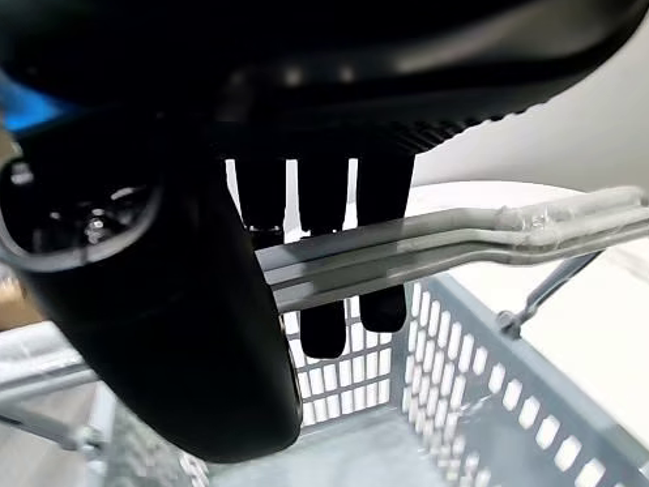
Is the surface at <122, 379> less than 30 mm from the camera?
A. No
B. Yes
A. No
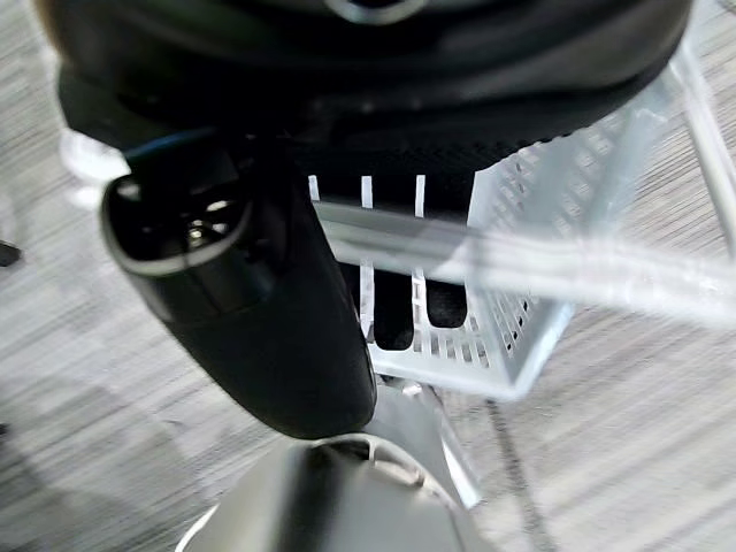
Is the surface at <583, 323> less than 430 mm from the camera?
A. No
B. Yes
A. No
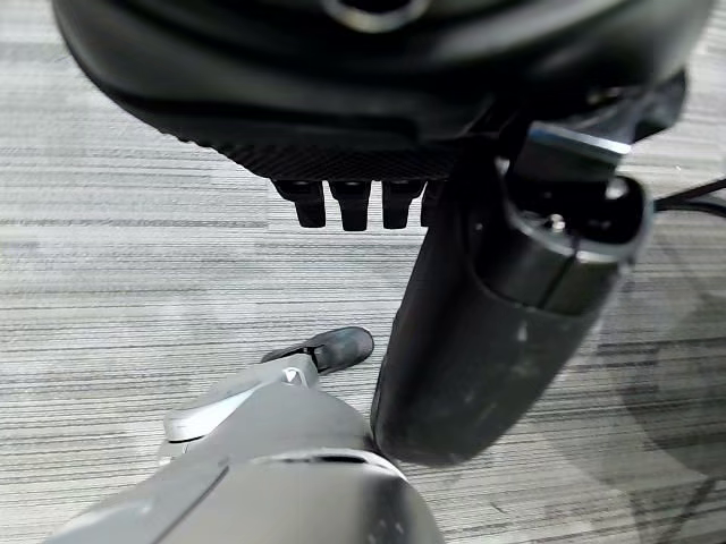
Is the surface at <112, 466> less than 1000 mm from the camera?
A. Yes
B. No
A. Yes
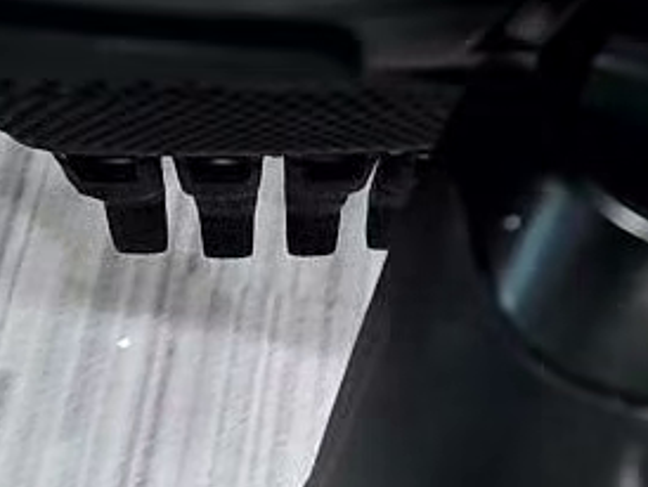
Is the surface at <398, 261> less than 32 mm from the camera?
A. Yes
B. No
B. No
